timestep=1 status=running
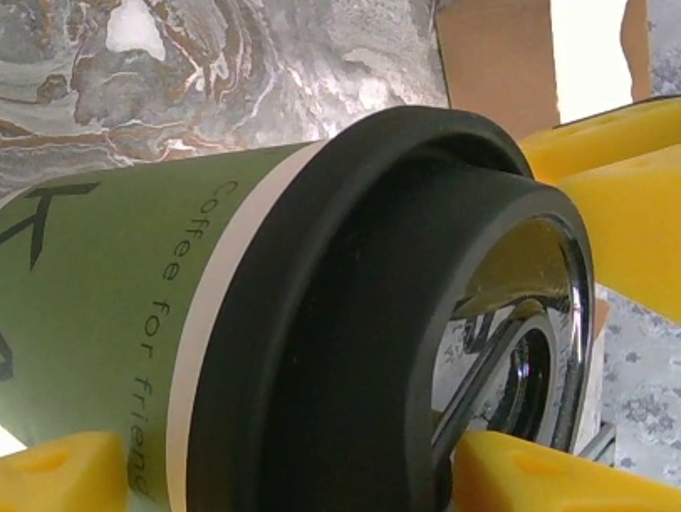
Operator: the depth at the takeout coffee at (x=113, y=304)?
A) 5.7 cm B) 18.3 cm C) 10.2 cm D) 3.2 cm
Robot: C
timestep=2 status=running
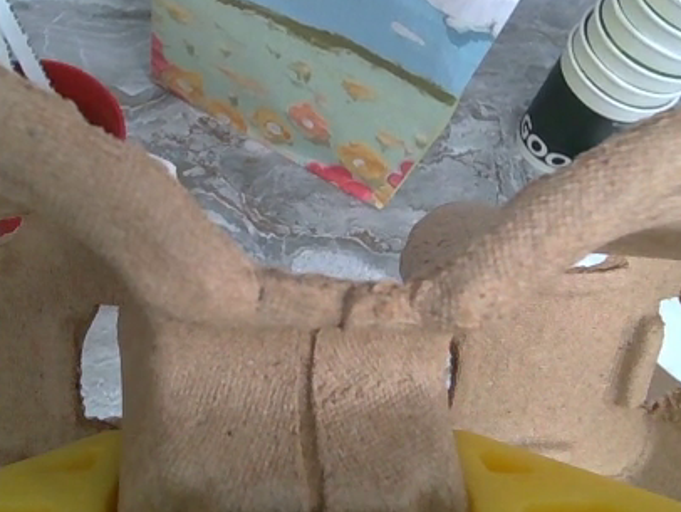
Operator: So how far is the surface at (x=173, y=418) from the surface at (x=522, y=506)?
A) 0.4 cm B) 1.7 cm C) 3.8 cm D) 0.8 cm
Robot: C
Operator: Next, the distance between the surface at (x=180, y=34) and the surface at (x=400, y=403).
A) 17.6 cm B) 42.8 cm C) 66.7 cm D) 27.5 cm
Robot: B
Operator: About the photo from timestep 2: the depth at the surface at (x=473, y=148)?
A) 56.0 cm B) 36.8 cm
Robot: A
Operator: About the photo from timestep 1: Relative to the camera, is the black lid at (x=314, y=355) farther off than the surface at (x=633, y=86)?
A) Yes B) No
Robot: B
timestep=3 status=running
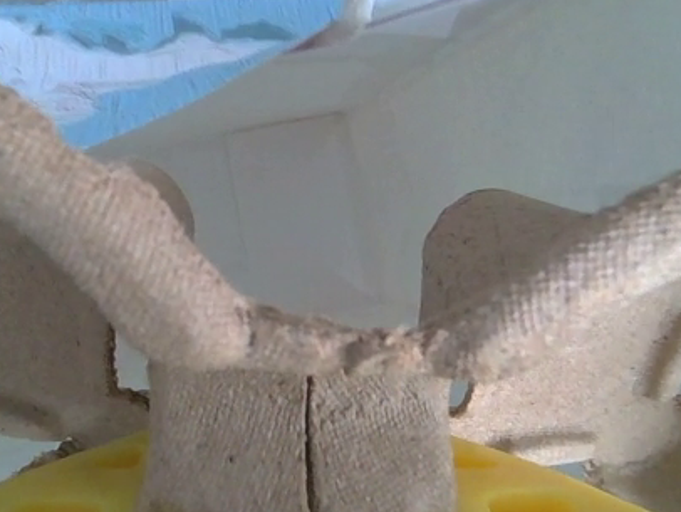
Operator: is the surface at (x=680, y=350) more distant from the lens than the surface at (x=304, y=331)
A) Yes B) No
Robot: A
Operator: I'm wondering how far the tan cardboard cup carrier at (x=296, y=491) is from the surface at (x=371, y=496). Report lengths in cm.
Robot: 0.7 cm
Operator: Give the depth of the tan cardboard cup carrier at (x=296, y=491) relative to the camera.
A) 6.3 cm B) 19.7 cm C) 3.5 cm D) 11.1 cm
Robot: A
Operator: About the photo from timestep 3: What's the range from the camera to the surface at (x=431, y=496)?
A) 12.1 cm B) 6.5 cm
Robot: B
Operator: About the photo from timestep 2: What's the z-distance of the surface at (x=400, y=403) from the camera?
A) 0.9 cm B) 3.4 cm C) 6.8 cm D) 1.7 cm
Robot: C
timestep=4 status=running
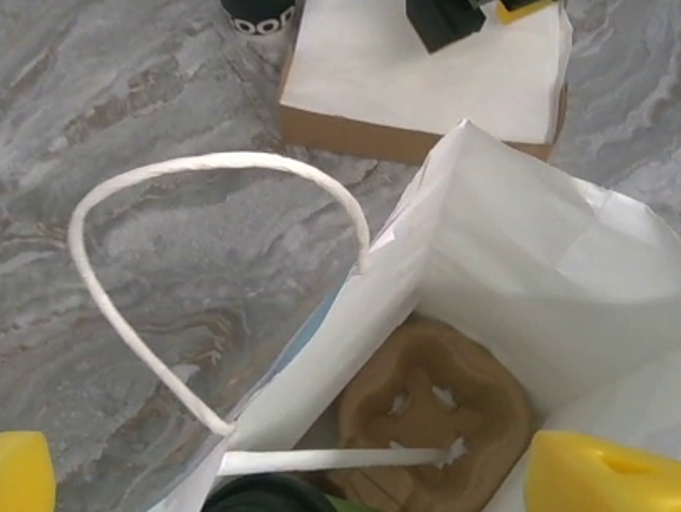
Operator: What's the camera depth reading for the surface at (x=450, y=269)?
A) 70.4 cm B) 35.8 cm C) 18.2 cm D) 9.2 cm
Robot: B
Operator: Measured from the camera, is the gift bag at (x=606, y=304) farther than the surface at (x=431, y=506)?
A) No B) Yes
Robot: A
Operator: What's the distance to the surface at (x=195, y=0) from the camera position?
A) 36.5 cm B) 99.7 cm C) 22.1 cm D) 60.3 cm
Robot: D
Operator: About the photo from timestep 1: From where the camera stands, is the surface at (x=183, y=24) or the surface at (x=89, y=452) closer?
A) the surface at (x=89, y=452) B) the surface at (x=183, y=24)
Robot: A
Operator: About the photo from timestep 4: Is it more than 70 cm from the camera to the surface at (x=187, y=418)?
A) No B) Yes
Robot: A
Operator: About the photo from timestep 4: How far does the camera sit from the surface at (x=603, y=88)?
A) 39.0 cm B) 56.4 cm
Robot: B
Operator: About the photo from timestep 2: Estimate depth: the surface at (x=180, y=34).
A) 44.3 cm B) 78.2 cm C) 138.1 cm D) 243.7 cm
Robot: A
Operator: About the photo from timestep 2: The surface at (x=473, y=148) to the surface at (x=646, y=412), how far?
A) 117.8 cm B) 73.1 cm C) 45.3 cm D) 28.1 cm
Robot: C
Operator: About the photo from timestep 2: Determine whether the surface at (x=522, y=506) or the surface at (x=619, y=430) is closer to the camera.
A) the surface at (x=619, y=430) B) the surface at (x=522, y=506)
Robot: B
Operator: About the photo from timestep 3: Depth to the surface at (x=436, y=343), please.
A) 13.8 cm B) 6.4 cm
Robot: B
